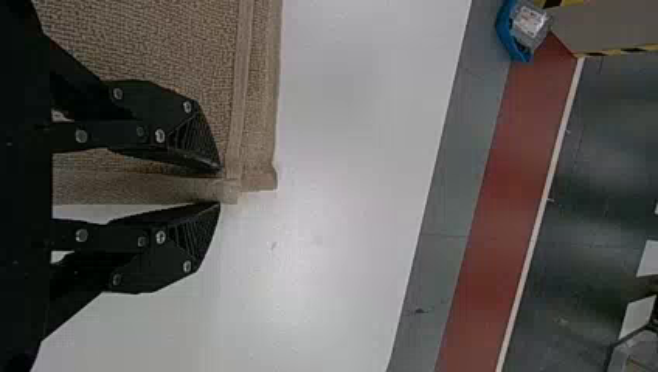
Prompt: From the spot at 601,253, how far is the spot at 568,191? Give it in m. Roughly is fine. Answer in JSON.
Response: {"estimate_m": 1.45}

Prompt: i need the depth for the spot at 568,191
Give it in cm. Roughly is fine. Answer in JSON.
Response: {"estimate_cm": 268}

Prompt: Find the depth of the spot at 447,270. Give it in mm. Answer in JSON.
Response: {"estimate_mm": 1842}

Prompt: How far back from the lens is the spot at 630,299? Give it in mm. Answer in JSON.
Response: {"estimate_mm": 4737}

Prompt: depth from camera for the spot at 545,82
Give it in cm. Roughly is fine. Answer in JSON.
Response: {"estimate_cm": 212}

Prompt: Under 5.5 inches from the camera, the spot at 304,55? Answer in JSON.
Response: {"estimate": false}

